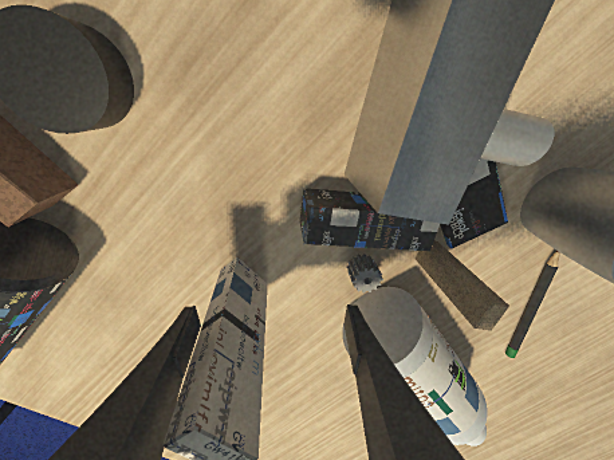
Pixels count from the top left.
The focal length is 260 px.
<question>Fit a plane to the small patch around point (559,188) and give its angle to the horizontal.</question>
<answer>approx. 84°</answer>
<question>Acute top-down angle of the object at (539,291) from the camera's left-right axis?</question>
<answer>approx. 90°</answer>
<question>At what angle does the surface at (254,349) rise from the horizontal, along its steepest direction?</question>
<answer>approx. 90°</answer>
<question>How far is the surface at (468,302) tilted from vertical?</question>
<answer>approx. 0°</answer>
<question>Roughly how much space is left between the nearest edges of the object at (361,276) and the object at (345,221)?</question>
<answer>approx. 24 mm</answer>
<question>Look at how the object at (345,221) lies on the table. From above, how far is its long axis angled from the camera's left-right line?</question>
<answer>approx. 7°</answer>
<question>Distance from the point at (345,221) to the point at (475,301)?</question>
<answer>approx. 83 mm</answer>
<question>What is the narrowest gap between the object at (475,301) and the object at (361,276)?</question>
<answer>approx. 31 mm</answer>
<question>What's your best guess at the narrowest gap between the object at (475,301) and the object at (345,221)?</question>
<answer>approx. 19 mm</answer>
